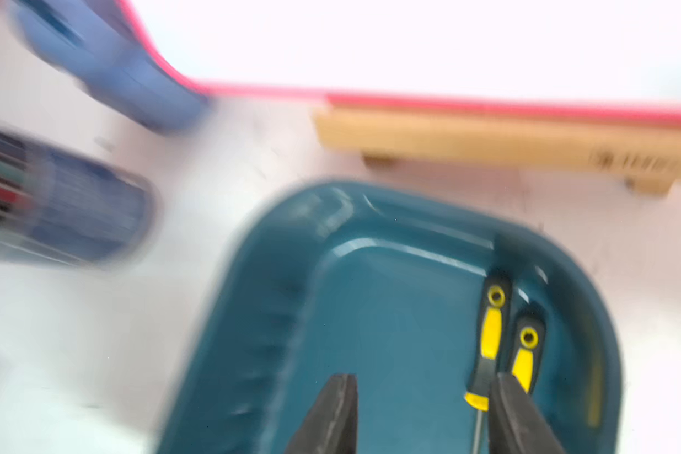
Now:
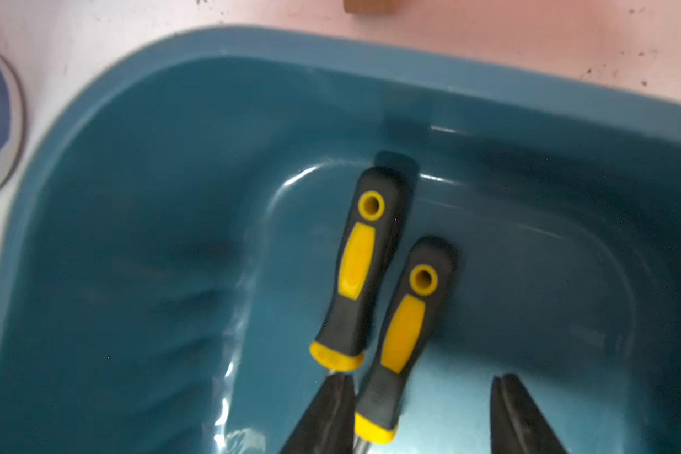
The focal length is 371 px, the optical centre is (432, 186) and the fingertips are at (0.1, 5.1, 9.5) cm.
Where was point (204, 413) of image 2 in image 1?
[269, 395]
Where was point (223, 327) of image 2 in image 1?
[286, 341]
